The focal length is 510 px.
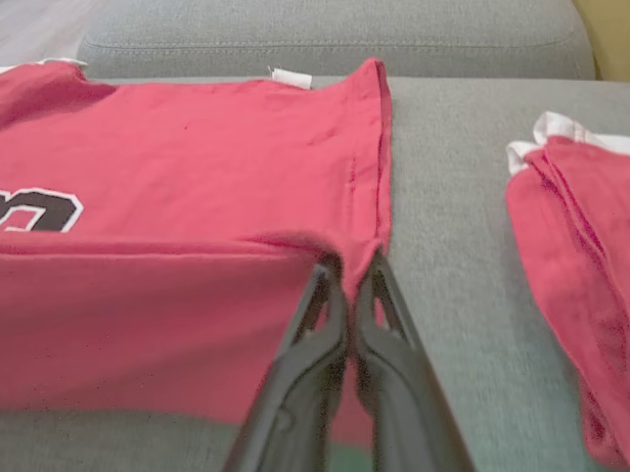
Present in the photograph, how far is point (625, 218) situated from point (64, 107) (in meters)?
0.317

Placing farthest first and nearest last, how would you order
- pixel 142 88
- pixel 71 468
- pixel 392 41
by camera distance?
pixel 392 41 > pixel 142 88 > pixel 71 468

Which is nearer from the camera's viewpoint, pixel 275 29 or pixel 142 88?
pixel 142 88

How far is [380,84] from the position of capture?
0.308m

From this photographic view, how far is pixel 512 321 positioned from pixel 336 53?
1.183 ft

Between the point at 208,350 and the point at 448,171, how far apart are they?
15.9 cm

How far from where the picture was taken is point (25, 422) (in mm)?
173

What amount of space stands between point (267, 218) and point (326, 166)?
49mm

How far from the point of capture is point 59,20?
1471 mm

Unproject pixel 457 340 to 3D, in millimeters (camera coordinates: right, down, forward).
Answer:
(53, 39, 184)

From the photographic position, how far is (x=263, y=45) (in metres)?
0.489

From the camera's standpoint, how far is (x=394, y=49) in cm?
47.0

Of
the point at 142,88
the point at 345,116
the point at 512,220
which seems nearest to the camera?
the point at 512,220

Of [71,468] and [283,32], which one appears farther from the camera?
[283,32]

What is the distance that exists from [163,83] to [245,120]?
0.265 feet

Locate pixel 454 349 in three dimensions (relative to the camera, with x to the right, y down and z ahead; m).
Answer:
(0.051, 0.041, 0.181)

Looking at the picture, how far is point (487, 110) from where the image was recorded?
306mm

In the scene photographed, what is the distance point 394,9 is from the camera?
48.3 cm

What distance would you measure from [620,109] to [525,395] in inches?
8.95

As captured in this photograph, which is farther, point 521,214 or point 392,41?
point 392,41

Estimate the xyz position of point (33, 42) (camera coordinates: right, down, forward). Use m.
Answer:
(-0.756, -0.522, 1.377)

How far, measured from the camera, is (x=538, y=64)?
1.514 ft

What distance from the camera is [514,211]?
0.619 feet
